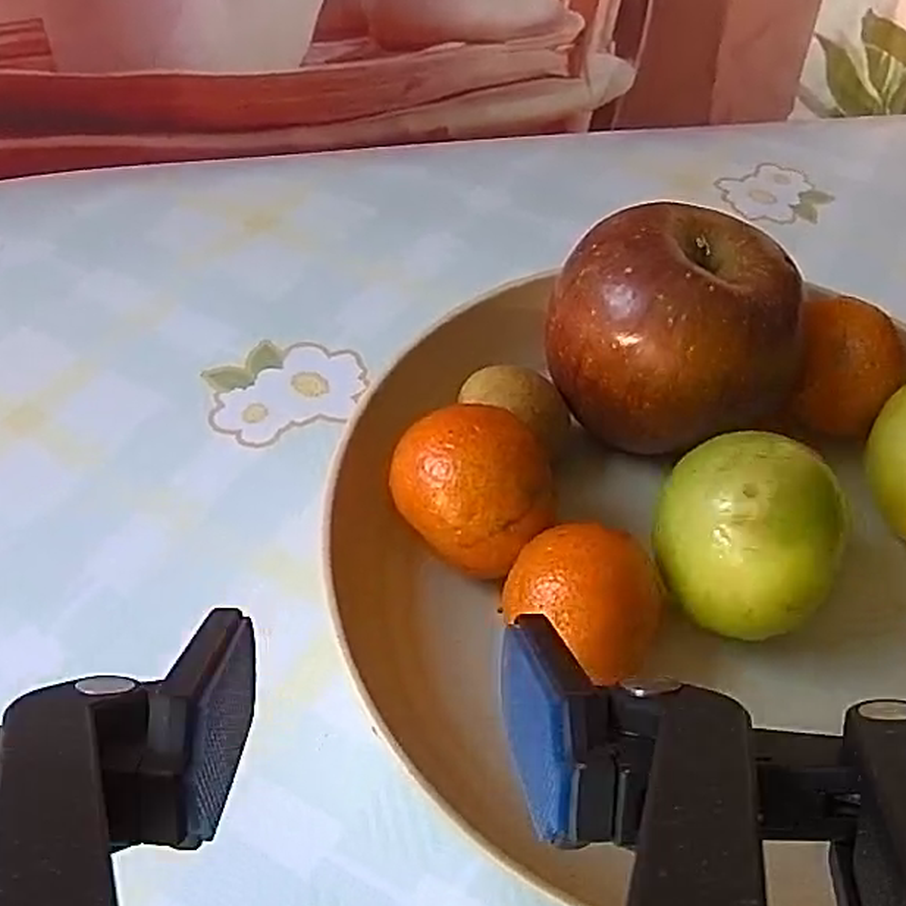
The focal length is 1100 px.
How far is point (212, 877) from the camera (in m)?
0.203
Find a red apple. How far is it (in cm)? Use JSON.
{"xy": [671, 320], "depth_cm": 24.4}
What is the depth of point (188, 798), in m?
0.104
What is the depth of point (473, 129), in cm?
51.4
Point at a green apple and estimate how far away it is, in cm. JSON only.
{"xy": [754, 513], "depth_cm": 21.7}
